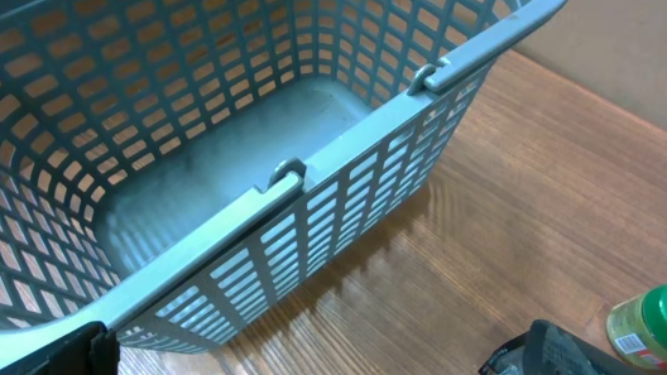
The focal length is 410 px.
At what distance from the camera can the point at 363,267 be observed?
18.20 inches

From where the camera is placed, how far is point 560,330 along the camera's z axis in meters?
0.086

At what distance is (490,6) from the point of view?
33.8cm

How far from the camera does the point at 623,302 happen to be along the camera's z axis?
16.64 inches

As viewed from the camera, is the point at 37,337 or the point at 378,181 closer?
the point at 37,337

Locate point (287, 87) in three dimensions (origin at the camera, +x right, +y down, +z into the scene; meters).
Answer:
(-0.063, -0.135, 0.557)

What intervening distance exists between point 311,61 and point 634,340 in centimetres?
47.1

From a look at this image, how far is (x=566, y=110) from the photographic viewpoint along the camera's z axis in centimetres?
59.2

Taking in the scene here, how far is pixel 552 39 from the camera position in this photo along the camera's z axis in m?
0.620

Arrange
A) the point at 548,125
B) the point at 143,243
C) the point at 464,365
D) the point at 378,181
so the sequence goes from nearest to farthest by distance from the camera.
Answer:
the point at 378,181 → the point at 464,365 → the point at 143,243 → the point at 548,125

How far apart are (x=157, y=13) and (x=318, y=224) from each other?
260 mm

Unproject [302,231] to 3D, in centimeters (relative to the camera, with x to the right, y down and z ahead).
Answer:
(-2.2, 3.1, 28.5)

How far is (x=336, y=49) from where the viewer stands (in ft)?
1.726

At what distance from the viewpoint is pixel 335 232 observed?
350 mm

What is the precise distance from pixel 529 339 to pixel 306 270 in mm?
299

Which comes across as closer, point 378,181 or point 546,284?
point 378,181

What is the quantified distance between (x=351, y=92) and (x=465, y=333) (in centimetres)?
32.7

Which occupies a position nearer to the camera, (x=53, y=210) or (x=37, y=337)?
(x=37, y=337)

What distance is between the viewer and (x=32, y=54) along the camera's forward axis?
0.333m

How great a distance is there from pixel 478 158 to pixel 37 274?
0.489 metres

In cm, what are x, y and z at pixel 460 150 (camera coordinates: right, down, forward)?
(16.8, -4.8, 55.2)

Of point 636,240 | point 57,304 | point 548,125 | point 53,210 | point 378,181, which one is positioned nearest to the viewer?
point 57,304

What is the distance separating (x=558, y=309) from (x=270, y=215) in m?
0.386
